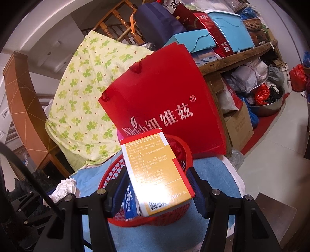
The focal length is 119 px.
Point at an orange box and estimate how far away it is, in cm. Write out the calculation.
Location: (155, 174)
Edge pixels: (130, 180), (179, 164)
Size in pixels = sqrt((179 - 130)^2 + (180 - 164)^2) = 52 px
True size ≈ 4.6 cm
Depth = focal length * true size / size in pixels = 119 * 4.6 / 52 = 10.5 cm
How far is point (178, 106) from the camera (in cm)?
27.0
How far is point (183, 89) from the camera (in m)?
0.244
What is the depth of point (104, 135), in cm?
109.1
